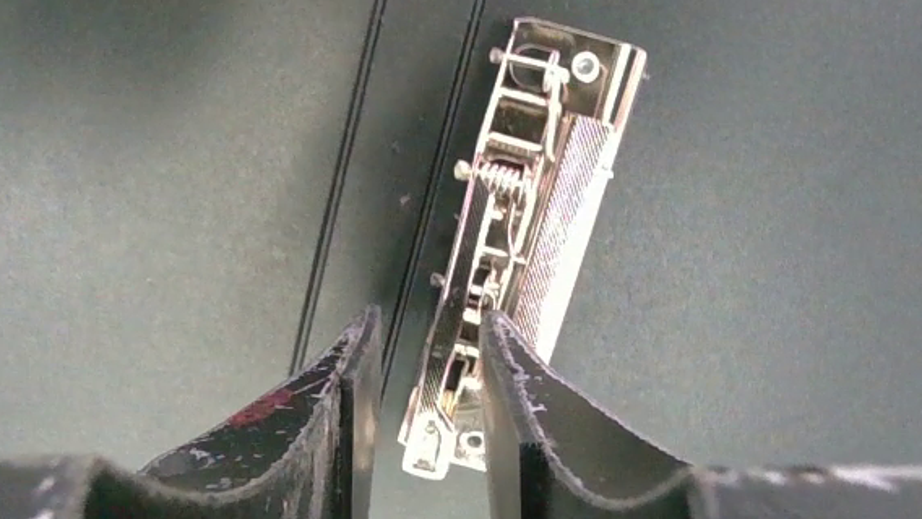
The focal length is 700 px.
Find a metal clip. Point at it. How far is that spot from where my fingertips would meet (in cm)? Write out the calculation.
Where the fingertips would meet: pixel (428, 322), depth ≈ 14.9 cm
Metal clip: pixel (539, 171), depth ≈ 14.4 cm
Ahead = object depth − fingertip depth = 14.4 − 14.9 = -0.5 cm
Right of the fingertips ≈ 2.3 cm
Down from the fingertips ≈ -3.2 cm
Straight-line distance = √(ahead² + right² + down²) = √((-0.5)² + 2.3² + (-3.2)²) = 4.0 cm
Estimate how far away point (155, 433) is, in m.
0.164
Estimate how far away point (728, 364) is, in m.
0.159
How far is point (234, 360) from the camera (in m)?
0.159
